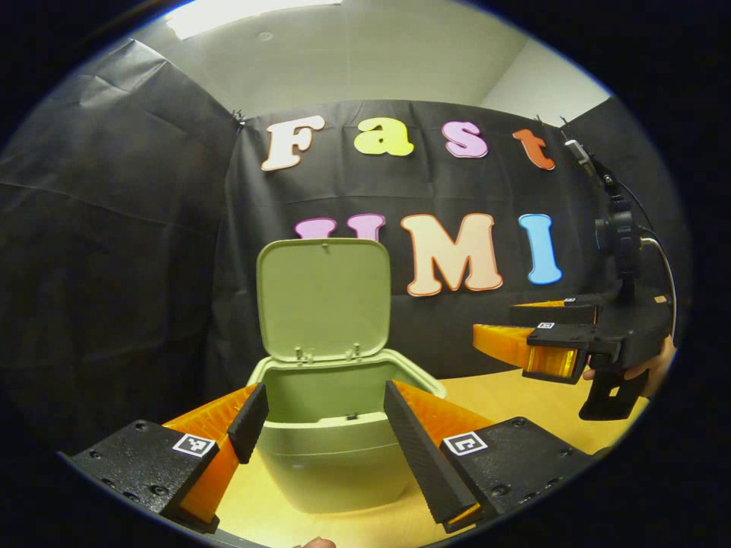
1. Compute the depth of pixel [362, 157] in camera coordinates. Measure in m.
0.800 m from the camera.
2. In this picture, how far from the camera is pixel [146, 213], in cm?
Depth: 40.5 cm.
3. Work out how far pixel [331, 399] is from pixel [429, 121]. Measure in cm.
110.3 cm
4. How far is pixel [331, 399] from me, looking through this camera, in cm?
About 34.9 cm from the camera.
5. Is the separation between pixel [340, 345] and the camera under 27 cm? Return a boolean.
false
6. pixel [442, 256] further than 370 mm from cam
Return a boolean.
true
